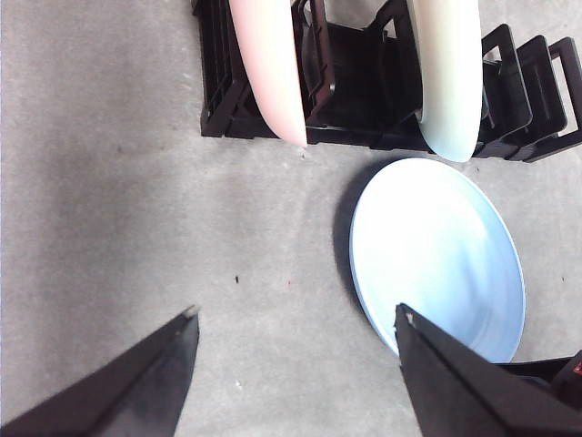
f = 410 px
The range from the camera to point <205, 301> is 29.2 cm.
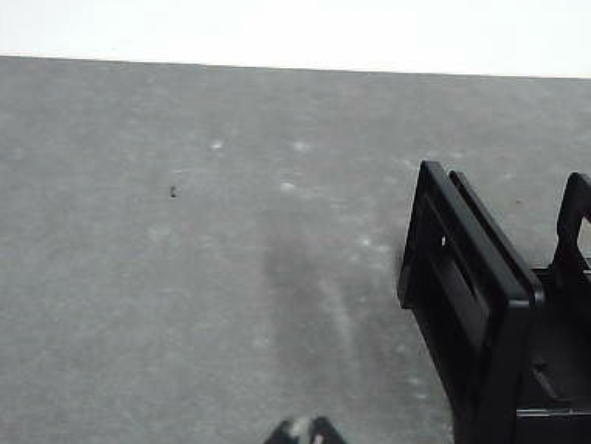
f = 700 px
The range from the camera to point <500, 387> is 25.5 cm.
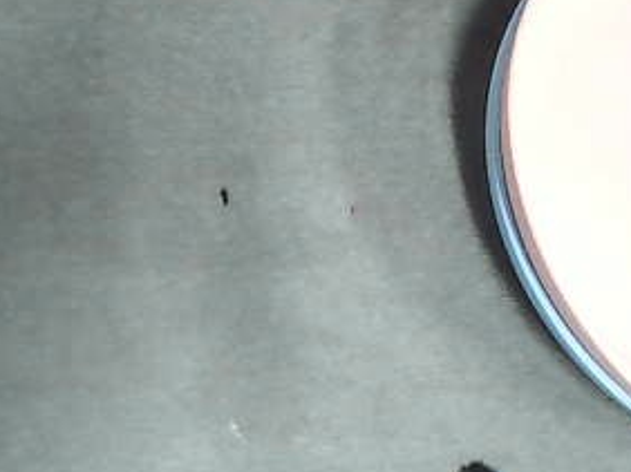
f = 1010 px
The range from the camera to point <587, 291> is 34.8 cm.
